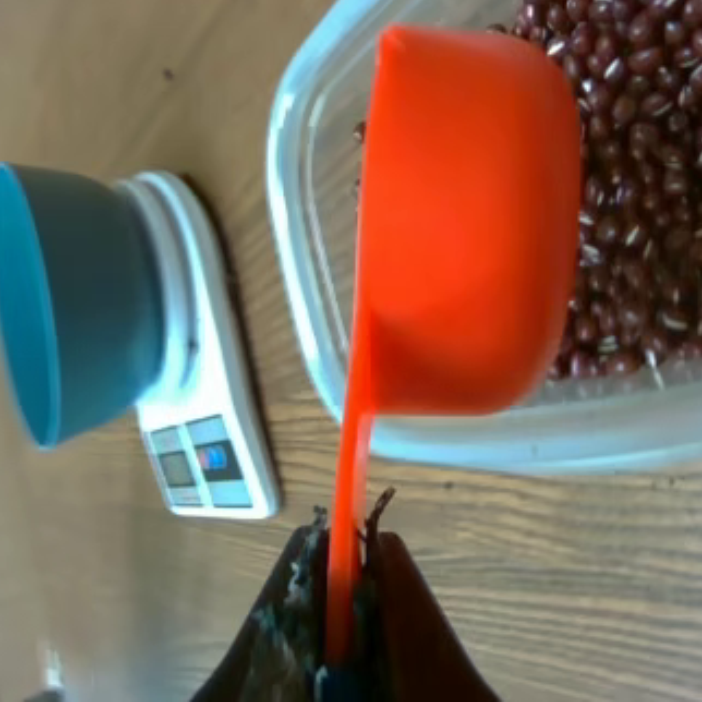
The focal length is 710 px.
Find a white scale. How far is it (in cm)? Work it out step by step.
Position in the image: (199, 408)
Edge pixels: (141, 173), (222, 516)
Apparent size = sqrt((222 - 141)^2 + (516 - 173)^2) = 352 px
True size ≈ 21.3 cm
Distance = focal length * true size / apparent size = 710 * 21.3 / 352 = 43.0 cm
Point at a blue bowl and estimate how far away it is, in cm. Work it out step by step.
Position in the image: (73, 267)
Edge pixels: (52, 171), (102, 421)
Apparent size = sqrt((102 - 52)^2 + (421 - 171)^2) = 255 px
True size ≈ 13.8 cm
Distance = focal length * true size / apparent size = 710 * 13.8 / 255 = 38.4 cm
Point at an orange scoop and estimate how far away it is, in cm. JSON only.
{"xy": [480, 360], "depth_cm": 9.4}
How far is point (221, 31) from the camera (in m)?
0.391
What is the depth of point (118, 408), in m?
0.403
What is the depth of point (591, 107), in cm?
16.2
